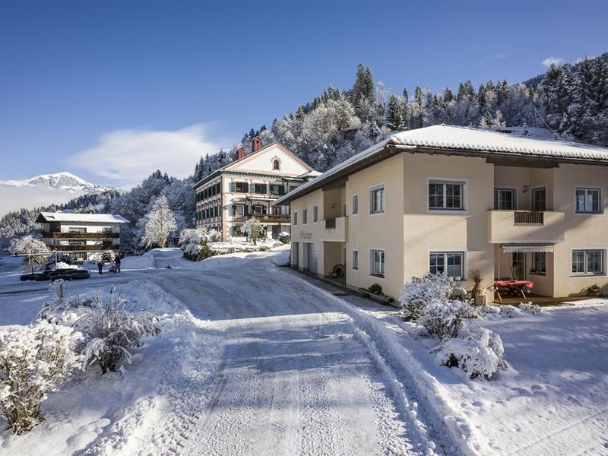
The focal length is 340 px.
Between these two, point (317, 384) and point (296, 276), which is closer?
point (317, 384)

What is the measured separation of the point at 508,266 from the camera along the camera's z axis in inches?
651

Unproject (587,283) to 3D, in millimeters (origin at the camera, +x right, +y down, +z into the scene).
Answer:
(13309, 2590, 15867)

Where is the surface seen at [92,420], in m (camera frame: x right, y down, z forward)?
(-3.54, 3.22, 5.64)

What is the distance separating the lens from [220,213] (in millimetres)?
48250

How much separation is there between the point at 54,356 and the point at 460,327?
29.3ft

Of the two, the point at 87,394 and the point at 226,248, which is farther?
the point at 226,248

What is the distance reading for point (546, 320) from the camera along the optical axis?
11.7m

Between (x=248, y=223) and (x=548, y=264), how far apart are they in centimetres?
3248

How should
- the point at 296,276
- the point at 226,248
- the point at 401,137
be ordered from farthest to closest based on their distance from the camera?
the point at 226,248 > the point at 296,276 > the point at 401,137

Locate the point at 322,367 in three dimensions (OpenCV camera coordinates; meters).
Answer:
(0.43, 3.22, 7.79)

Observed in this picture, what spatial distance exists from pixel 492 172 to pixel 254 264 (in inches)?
815

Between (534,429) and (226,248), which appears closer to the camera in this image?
(534,429)

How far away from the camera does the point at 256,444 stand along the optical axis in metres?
4.98

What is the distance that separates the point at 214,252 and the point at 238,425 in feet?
100

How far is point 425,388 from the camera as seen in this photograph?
655 cm

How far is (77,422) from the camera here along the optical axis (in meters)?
5.60

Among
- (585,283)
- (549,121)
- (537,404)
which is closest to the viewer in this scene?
(537,404)

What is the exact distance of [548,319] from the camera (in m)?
11.8

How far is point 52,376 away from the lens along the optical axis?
5816 millimetres

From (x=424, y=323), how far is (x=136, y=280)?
18.6 metres

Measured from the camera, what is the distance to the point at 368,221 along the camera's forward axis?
16312 millimetres

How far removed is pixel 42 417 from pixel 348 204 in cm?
1549
